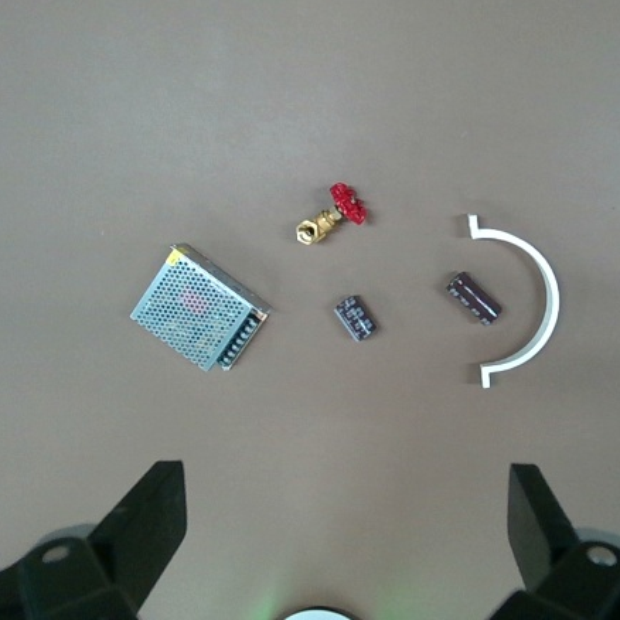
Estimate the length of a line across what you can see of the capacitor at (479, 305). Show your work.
True size ≈ 7.0 cm
Opposite edges: (451, 277), (495, 321)
Apparent size = √((495 − 451)² + (321 − 277)²) = 62 px
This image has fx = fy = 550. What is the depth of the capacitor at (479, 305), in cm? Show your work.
Depth = focal length × true size / apparent size = 550 × 7.0 / 62 = 62.1 cm
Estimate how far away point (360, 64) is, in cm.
60.0
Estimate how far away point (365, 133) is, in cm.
61.3
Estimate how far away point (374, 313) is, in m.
0.646
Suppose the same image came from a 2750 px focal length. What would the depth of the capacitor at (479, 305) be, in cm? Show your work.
Depth = focal length × true size / apparent size = 2750 × 7.0 / 62 = 310.5 cm
